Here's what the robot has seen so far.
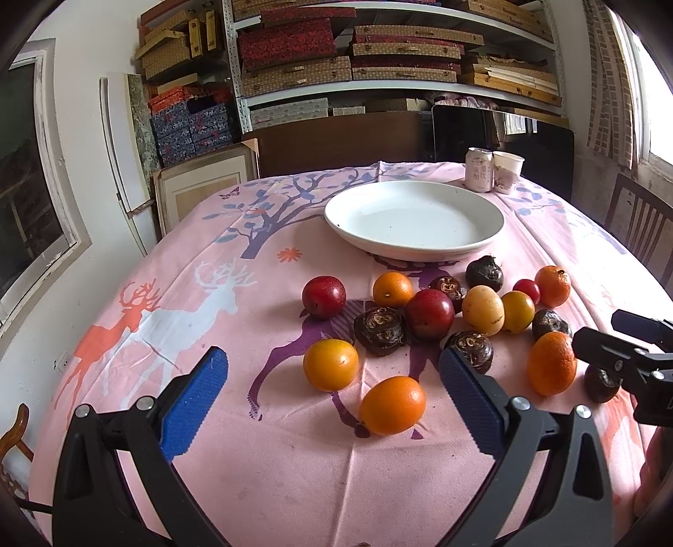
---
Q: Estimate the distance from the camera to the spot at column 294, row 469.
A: approximately 12.7 centimeters
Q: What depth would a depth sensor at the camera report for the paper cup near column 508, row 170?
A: approximately 41.3 centimeters
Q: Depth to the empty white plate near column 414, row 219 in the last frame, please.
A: approximately 36.5 centimeters
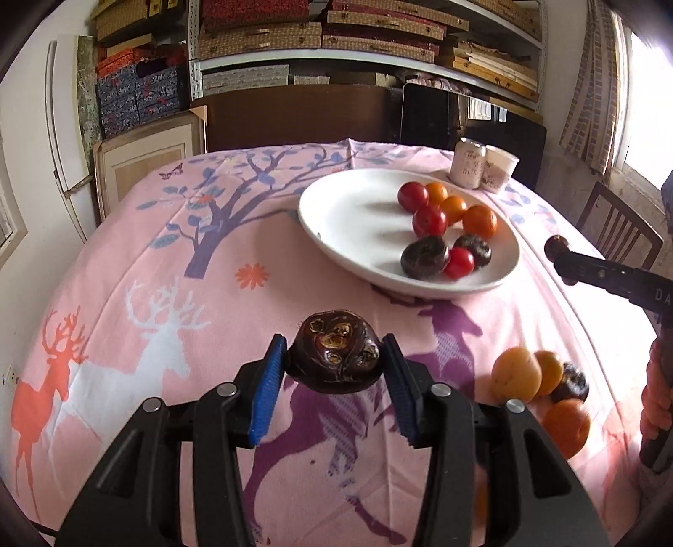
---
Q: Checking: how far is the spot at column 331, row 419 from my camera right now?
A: approximately 14.5 centimeters
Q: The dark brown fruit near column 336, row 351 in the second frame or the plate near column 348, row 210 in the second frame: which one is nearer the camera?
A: the dark brown fruit
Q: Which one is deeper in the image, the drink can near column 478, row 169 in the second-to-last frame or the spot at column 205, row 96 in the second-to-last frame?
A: the spot at column 205, row 96 in the second-to-last frame
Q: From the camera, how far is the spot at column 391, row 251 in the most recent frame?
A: approximately 25.6 centimeters
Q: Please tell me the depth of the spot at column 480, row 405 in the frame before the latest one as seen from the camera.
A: approximately 7.0 centimeters
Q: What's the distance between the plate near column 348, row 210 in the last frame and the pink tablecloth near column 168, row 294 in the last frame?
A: approximately 22.5 centimeters
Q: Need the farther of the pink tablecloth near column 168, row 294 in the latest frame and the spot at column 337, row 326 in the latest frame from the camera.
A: the pink tablecloth near column 168, row 294 in the latest frame
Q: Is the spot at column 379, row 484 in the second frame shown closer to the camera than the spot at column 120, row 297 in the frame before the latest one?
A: yes
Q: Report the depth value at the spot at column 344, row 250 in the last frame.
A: approximately 25.2 centimeters
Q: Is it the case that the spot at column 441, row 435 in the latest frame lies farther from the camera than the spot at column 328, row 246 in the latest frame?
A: no
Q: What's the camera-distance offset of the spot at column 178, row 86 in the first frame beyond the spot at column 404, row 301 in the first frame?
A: approximately 77.9 centimeters
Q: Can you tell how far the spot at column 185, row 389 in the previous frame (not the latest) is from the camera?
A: approximately 7.4 centimeters
